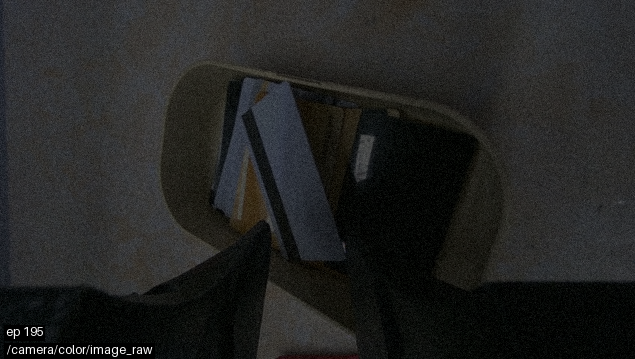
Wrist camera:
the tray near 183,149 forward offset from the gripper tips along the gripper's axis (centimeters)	7.0
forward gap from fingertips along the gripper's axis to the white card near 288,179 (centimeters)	2.8
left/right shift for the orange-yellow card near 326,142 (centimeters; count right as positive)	0.8
